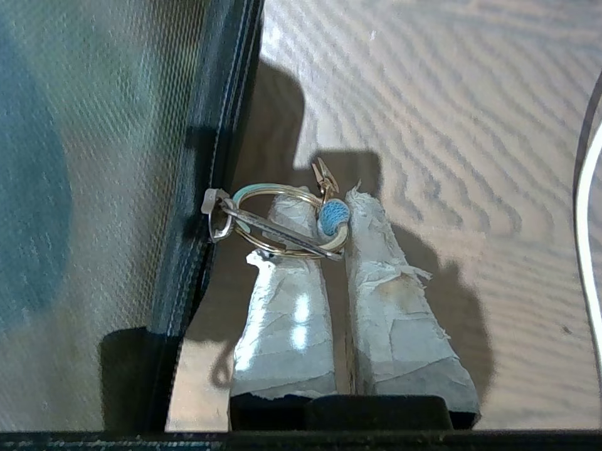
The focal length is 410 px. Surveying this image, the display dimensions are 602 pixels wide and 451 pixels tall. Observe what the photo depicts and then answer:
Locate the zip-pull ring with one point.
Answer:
[279,220]

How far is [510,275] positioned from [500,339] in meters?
0.053

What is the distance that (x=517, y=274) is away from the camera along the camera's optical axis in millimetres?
314

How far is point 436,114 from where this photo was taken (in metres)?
0.285

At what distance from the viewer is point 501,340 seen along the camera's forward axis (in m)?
0.321

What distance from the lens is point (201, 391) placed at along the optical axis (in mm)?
290

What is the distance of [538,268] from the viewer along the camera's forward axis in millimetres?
316

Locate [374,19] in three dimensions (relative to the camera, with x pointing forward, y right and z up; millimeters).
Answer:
(268, 48, 137)

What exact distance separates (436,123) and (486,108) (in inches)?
1.50

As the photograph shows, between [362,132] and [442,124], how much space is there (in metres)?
0.059

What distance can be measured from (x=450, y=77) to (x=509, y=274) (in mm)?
155

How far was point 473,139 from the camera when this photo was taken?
0.957ft

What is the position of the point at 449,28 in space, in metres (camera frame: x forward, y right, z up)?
(0.276, 0.101, 0.134)

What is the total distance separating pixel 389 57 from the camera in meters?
0.274

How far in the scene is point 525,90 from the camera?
29.1 centimetres
